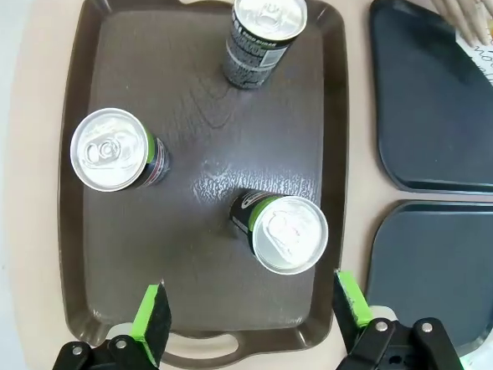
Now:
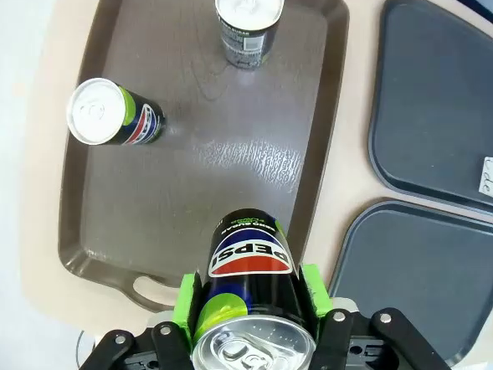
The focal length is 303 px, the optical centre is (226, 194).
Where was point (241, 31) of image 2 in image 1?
[268, 42]
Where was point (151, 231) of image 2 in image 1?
[169, 281]
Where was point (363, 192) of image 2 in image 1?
[380, 199]
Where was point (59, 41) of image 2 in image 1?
[31, 79]
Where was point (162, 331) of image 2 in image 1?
on the gripper
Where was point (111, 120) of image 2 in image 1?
[131, 159]
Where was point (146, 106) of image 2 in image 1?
[158, 141]
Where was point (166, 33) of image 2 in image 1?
[156, 59]
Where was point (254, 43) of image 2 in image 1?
[273, 57]
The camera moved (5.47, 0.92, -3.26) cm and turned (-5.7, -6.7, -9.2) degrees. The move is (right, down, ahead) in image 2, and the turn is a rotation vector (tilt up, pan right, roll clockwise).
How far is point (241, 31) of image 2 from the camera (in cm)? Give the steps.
Same point in image 1: (268, 42)
Lens distortion: too large to triangulate
Estimated depth: about 20.1 cm
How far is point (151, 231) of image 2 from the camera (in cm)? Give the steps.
Same point in image 1: (169, 281)
Lens distortion: small
Corrected for the turn = (169, 281) rotated by (5.7, 6.7, 9.2) degrees = (196, 241)
Disparity in x = 196 - 151 = 45 px
Pixels from centre = 196 - 226 = -30 px
Depth = (focal length * move right - pixels from centre * move ahead) / disparity = (303 * 5.47 - (-30) * (-3.26)) / 45 = (1657.41 - 97.8) / 45 = 1559.61 / 45 = 34.7 cm
